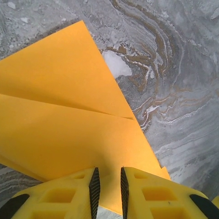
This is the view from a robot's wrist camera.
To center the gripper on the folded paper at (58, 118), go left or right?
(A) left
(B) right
(A) left
